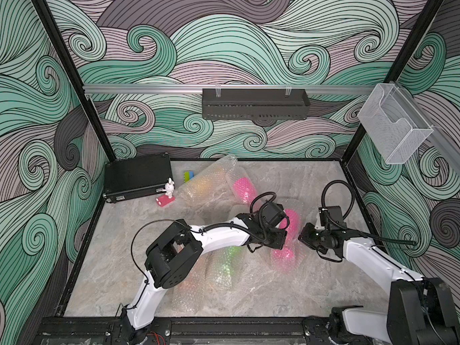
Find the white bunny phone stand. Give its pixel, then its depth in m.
(170, 187), 1.029 m
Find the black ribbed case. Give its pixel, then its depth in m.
(150, 173), 1.196 m
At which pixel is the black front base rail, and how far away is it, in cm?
(316, 328), 74.7 cm
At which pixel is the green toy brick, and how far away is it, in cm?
(187, 176), 116.4 cm
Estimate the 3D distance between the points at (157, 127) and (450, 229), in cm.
112.2
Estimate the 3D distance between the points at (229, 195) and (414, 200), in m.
0.68
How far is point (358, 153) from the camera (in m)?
1.18
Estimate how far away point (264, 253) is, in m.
0.92
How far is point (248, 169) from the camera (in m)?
1.20
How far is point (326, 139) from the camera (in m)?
1.19
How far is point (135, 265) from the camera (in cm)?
51.8
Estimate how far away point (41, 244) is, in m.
0.78
